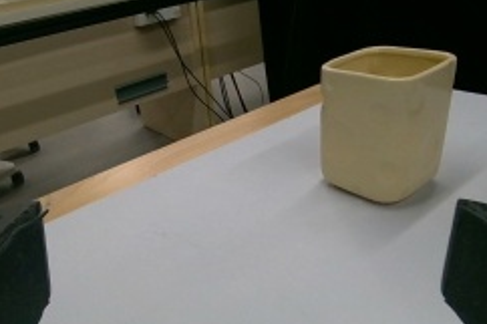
How wide does the cream square cup measure? Tell me briefly. The cream square cup: about 10 centimetres.
